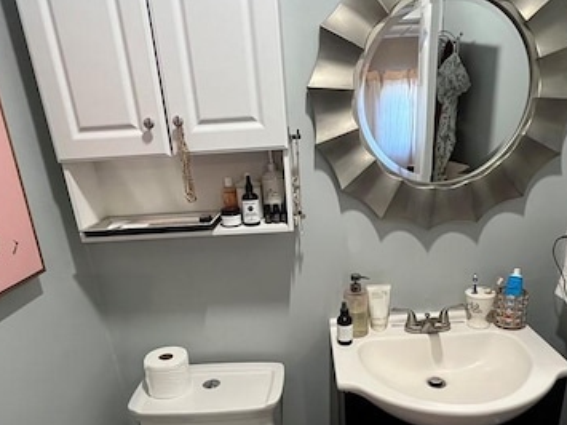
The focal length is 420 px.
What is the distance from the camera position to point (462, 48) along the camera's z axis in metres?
1.28

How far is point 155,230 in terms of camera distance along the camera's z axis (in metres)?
1.23

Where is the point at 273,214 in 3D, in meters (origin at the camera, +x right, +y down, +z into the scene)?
(-0.02, 0.02, 1.28)

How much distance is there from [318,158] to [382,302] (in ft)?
1.65

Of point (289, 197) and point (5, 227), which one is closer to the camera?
point (5, 227)

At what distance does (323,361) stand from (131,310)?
0.70 metres

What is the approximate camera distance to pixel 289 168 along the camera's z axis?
1.20m

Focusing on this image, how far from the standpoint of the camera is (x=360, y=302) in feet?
4.33

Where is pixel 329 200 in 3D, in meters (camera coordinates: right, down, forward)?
(0.15, -0.03, 1.36)

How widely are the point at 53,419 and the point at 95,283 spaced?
17.8 inches

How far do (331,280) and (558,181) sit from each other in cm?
79

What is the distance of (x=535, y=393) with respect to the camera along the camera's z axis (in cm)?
96

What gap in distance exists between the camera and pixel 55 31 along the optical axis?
1135 millimetres

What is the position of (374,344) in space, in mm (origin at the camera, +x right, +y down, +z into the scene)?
(292, 423, 1276)

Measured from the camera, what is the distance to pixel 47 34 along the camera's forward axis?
3.71ft

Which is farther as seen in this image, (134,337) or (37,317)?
(134,337)

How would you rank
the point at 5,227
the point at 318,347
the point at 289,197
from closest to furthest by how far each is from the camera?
1. the point at 5,227
2. the point at 289,197
3. the point at 318,347

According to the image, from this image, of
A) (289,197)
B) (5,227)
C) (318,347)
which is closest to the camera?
(5,227)

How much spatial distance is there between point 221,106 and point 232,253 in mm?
481

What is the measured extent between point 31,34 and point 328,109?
0.76 m

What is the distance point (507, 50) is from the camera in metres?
1.28

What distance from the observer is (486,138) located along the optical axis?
1323mm

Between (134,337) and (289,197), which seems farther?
(134,337)
